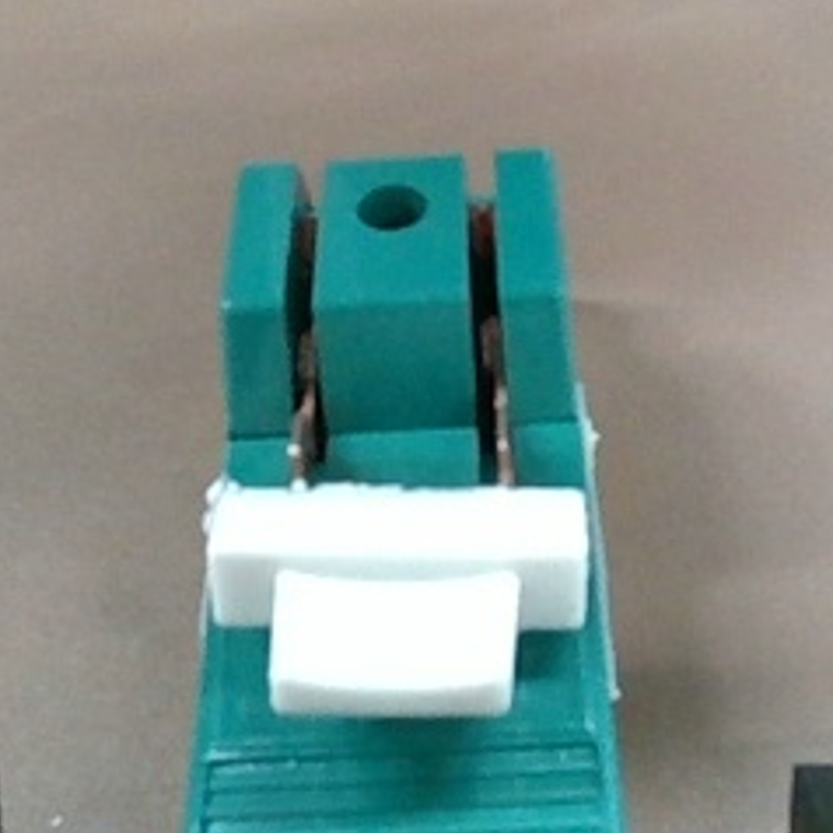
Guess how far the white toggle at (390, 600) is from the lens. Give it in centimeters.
13.4 cm

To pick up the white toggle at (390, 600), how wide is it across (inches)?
0.5 in

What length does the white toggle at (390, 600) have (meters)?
0.024 m

